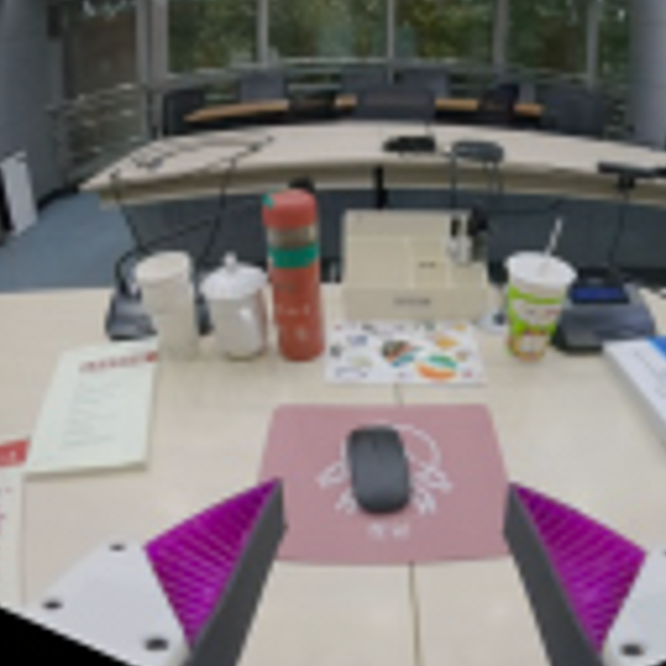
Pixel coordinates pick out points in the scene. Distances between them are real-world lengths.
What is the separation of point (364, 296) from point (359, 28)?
4.84 m

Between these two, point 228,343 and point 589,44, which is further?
point 589,44

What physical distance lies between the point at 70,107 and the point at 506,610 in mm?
5963

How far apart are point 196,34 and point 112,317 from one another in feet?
16.09

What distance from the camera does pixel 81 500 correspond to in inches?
17.18

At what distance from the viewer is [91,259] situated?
9.414 feet

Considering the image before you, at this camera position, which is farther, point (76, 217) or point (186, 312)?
point (76, 217)

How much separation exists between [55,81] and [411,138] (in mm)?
5060

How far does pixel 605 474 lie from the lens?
16.69 inches

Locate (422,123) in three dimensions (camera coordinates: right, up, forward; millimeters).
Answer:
(470, 1167, 2331)

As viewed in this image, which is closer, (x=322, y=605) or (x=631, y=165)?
(x=322, y=605)

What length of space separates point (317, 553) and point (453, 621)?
0.14 metres

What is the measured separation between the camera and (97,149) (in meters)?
4.65

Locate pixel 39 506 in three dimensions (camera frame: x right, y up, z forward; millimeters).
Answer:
(-353, -202, 423)

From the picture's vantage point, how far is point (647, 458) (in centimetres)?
43.0

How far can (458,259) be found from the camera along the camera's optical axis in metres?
0.70

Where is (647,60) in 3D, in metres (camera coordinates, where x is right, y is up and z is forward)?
(2.748, 2.485, 2.838)

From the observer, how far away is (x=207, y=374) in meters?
0.62

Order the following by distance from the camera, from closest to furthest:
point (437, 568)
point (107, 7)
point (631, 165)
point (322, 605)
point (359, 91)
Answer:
point (322, 605)
point (437, 568)
point (631, 165)
point (359, 91)
point (107, 7)

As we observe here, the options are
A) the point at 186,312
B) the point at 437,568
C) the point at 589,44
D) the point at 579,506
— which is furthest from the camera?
the point at 589,44

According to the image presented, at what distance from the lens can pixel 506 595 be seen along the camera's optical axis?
1.093 ft

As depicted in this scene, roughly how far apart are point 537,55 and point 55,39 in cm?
588.4

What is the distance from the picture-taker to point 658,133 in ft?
9.96
